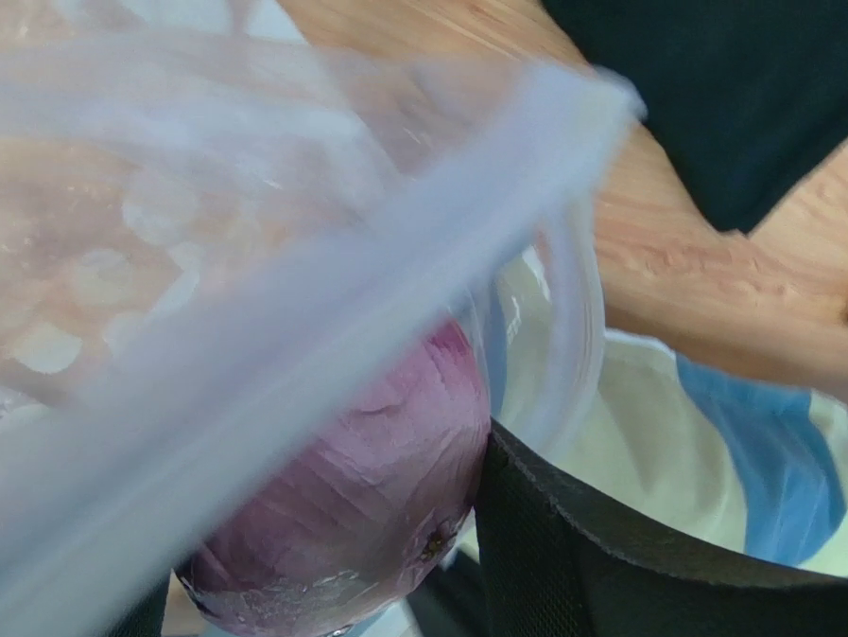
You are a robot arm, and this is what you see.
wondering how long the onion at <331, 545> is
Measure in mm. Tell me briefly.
66 mm end to end.
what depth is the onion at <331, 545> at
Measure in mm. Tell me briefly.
Maybe 106 mm.
